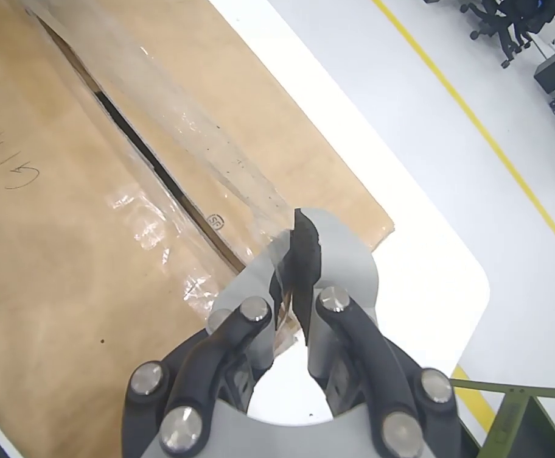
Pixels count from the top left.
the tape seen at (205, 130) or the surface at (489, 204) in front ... The tape seen at (205, 130).
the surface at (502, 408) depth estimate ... 644 millimeters.
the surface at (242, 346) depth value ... 78 millimeters.
